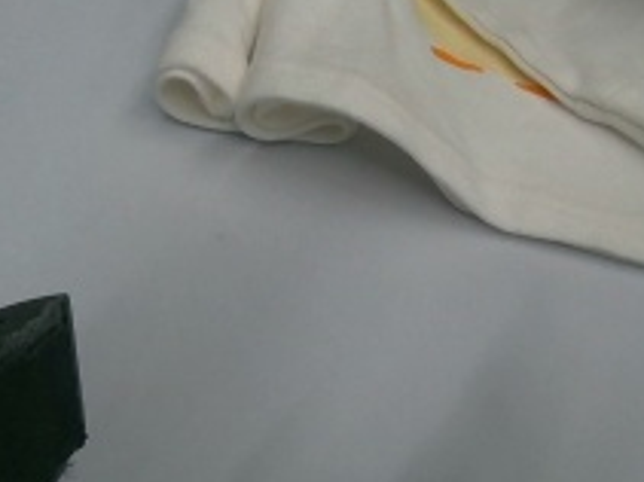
Please tell me the depth of the spot at [325, 291] as seen from the camera.
=> approx. 16.5 centimeters
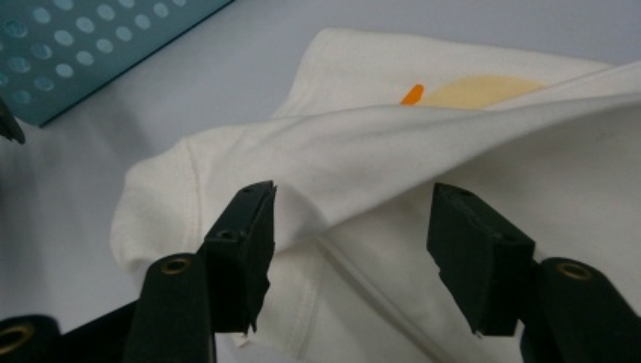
Please tell me the depth of the spot at [46, 82] as seen from the camera.
=> approx. 21.1 centimeters
